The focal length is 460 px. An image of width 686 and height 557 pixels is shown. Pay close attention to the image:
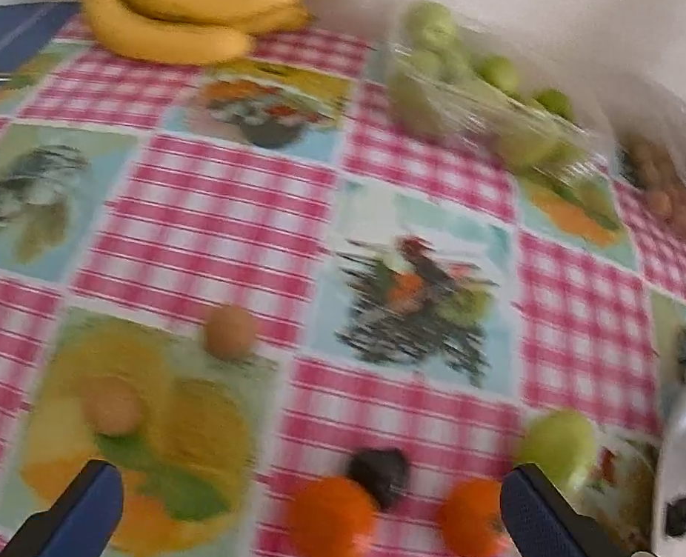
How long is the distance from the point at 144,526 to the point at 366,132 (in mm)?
277

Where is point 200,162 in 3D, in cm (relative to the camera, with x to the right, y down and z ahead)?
(-8.6, -7.3, 26.5)

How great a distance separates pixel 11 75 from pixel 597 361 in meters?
0.503

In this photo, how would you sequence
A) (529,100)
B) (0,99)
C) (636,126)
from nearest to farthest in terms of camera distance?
1. (0,99)
2. (529,100)
3. (636,126)

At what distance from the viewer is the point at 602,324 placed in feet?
0.889

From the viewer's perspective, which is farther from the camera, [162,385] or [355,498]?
[162,385]

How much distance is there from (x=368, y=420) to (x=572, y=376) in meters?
0.132

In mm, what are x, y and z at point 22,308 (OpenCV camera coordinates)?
(-165, 11, 193)

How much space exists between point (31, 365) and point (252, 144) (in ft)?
0.614

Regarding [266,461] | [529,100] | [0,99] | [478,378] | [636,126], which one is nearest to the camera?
[266,461]

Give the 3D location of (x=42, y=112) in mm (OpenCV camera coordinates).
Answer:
(-218, -131, 268)

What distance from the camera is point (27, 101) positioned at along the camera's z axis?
0.273m

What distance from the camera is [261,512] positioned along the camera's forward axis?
0.172 metres

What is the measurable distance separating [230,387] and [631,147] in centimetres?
46.3

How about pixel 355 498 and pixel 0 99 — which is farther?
pixel 0 99

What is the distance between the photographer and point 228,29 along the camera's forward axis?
311 mm

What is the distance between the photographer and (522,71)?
1.201ft

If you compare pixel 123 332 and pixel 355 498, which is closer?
pixel 355 498

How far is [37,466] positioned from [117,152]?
194mm

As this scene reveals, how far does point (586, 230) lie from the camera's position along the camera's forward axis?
313 mm

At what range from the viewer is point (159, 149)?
0.265m

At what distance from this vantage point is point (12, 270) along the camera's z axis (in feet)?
0.664

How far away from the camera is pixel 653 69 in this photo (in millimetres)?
353
